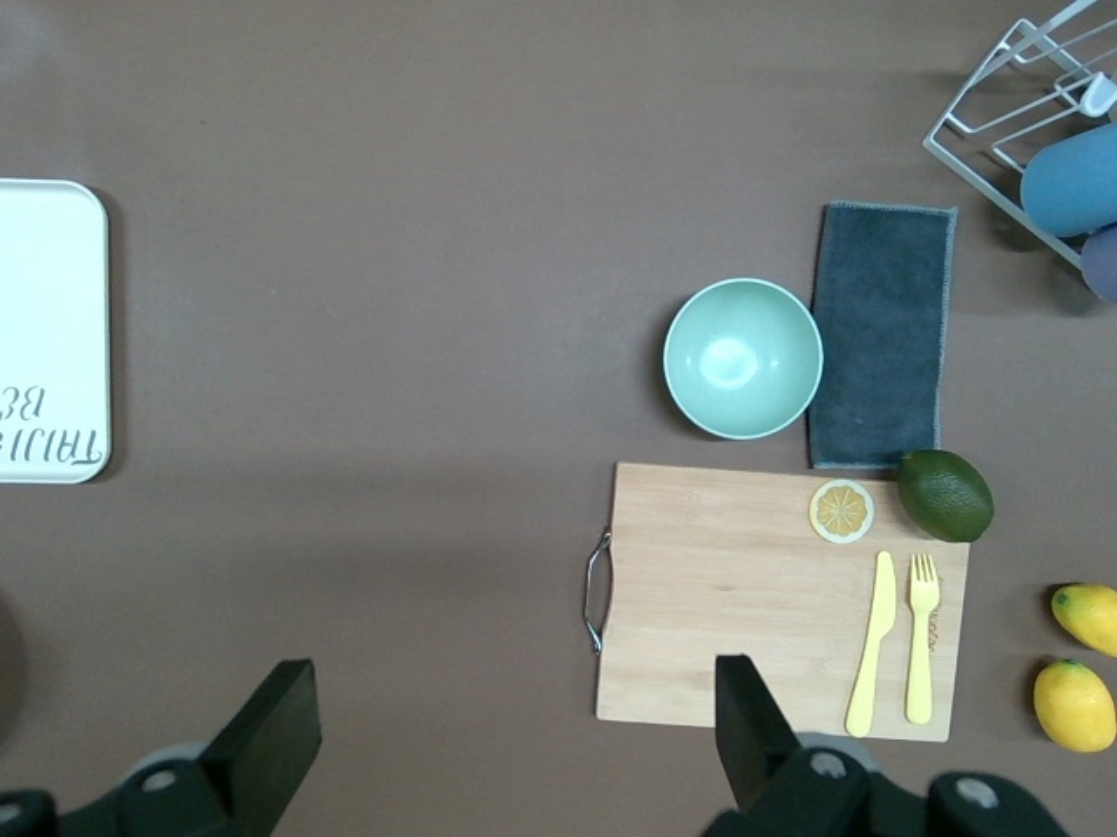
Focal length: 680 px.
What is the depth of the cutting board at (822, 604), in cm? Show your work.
Physical size ≈ 32.2 cm
Edge pixels: (611, 591), (961, 614)
Size in the image = √((961 - 611)² + (614 - 591)²) = 351 px
Depth = focal length × physical size / size in the image = 680 × 32.2 / 351 = 62.4 cm
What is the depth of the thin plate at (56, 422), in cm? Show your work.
Physical size ≈ 26.4 cm
Edge pixels: (55, 182), (55, 482)
Size in the image = 482 - 182 = 300 px
Depth = focal length × physical size / size in the image = 680 × 26.4 / 300 = 59.8 cm
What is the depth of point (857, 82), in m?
0.593
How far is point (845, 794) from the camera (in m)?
0.097
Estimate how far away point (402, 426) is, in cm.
60.3
